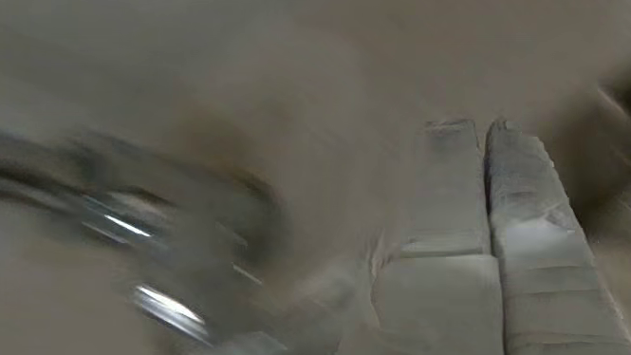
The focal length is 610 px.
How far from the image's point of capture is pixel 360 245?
11.98 inches

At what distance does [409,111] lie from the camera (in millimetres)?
301

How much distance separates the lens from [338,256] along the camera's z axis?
30.3cm

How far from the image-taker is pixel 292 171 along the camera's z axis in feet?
1.06

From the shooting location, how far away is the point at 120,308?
1.174 feet

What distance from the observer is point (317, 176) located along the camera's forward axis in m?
0.32

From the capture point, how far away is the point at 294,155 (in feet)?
1.06

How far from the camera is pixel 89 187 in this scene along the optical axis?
0.34 m

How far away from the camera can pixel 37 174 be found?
32.9 centimetres
